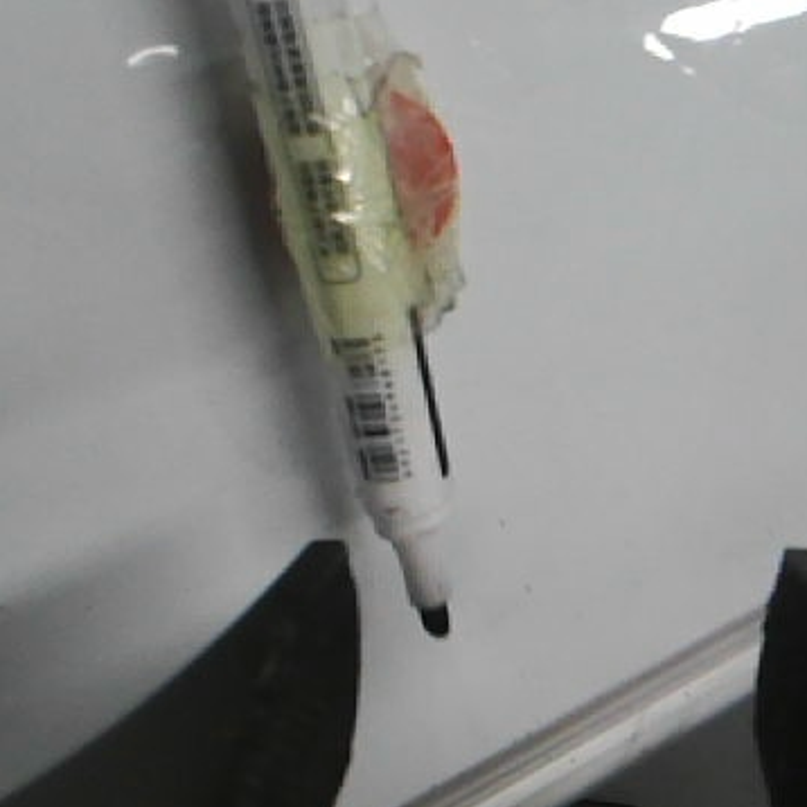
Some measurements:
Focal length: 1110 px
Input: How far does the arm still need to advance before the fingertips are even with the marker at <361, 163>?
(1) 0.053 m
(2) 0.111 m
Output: (1) 0.053 m
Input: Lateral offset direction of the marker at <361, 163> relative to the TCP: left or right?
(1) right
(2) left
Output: (2) left
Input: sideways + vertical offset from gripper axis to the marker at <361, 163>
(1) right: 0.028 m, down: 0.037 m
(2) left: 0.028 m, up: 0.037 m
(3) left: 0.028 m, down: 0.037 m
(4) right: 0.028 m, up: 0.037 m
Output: (2) left: 0.028 m, up: 0.037 m
